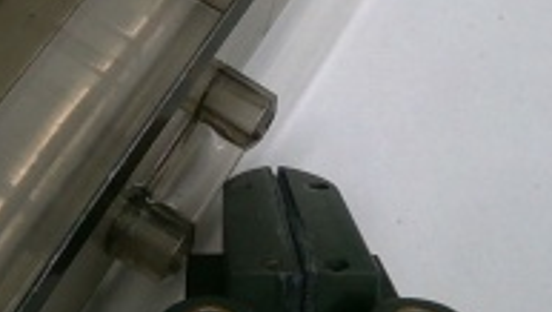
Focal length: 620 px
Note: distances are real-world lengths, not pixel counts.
Measured point to point, the point at <101, 310> and the point at <316, 276> are 0.036 meters apart.
The straight-line distance between the point at <104, 156> and the point at <413, 158> is 0.061 meters.
The actual distance between the point at <321, 181> and the point at <138, 7> is close to 0.059 meters.
The point at <413, 158> has a depth from the camera of 0.129 meters.
Measured from the camera, the point at <101, 310> is 0.091 meters away.
The camera is separated from the point at <104, 156> by 0.116 meters.
